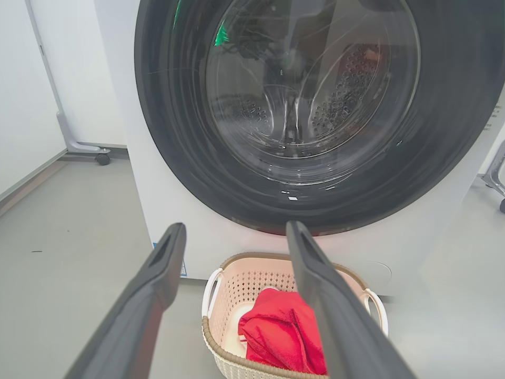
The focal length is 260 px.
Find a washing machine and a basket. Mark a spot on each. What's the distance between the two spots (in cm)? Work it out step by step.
Washing machine: at (307, 106), depth: about 38.6 cm
Basket: at (251, 271), depth: about 50.1 cm
Offset in the image plane: about 29.8 cm
Depth offset = 50.1 - 38.6 = 11.5 cm
Distance = sqrt(offset in the image plane^2 + depth offset^2) = sqrt(29.8^2 + 11.5^2) = 31.9 cm
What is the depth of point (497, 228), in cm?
76.3
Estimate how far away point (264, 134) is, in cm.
41.9
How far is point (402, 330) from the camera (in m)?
0.495
